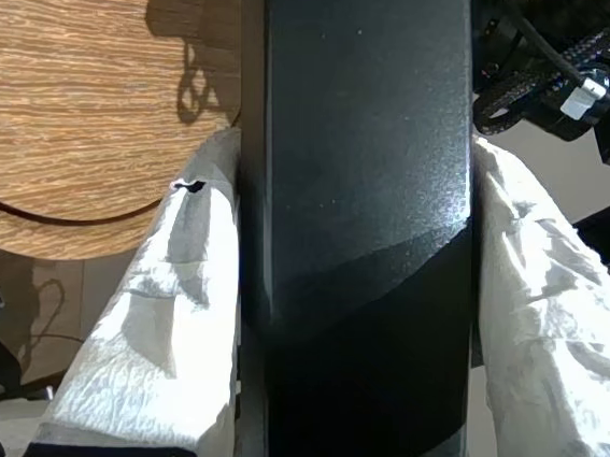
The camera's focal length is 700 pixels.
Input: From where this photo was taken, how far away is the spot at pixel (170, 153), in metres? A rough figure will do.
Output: 0.45 metres
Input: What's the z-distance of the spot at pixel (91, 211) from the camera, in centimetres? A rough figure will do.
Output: 39 centimetres
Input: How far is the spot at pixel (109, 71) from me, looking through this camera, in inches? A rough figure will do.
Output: 15 inches
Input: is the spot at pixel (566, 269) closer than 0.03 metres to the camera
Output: No
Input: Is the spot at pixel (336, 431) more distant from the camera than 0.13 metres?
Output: No
